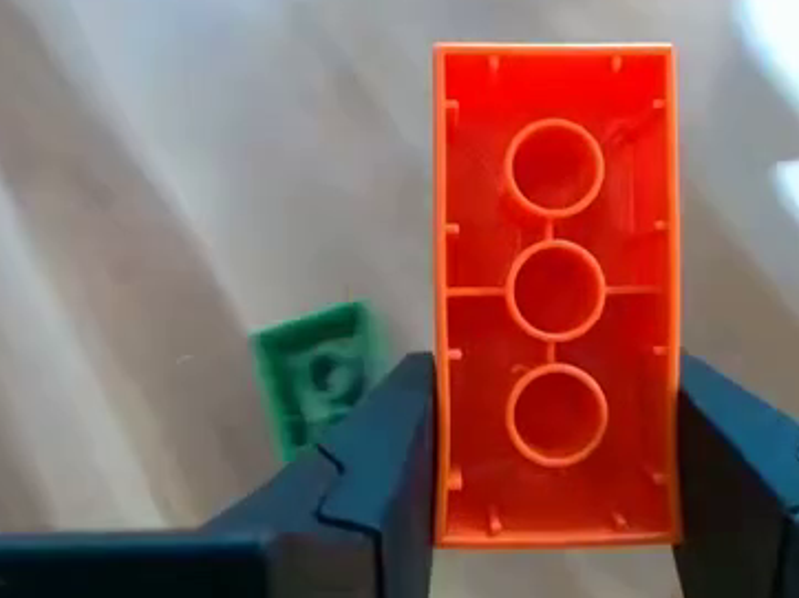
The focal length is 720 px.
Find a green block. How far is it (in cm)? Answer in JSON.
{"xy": [318, 356], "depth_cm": 19.0}
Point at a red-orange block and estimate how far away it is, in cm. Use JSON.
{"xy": [555, 113], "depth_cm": 9.6}
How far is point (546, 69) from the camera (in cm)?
9.4
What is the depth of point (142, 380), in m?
0.210
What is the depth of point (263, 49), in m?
0.238
